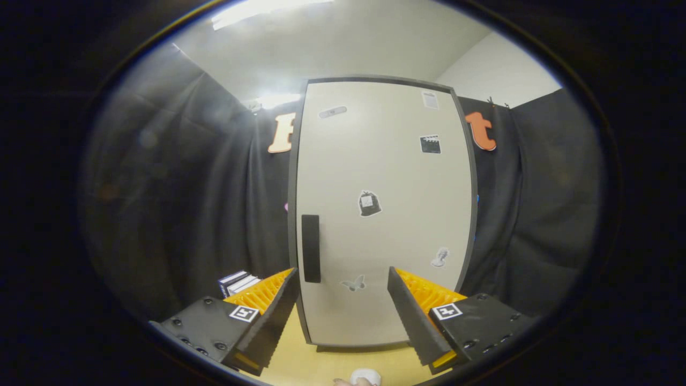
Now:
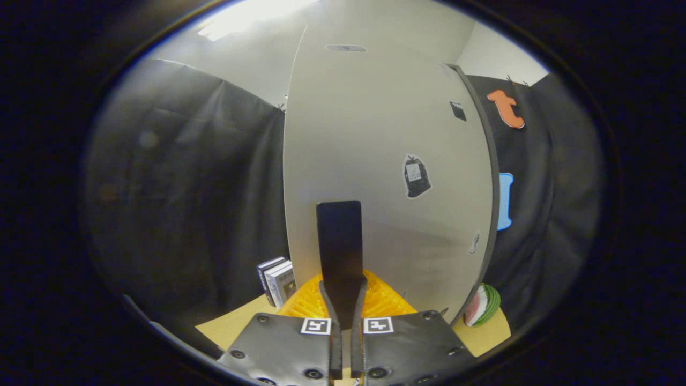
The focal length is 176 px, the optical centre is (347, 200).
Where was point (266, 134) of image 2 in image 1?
[232, 135]
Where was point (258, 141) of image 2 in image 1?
[226, 142]
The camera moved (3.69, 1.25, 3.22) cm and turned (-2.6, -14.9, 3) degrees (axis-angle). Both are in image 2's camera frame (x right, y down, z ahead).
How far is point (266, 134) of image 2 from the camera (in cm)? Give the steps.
In image 1: (232, 135)
Lens distortion: too large to triangulate
Estimated depth ~ 89.3 cm
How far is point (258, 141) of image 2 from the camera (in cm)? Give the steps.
In image 1: (226, 142)
Lens distortion: too large to triangulate
Estimated depth ~ 84.4 cm
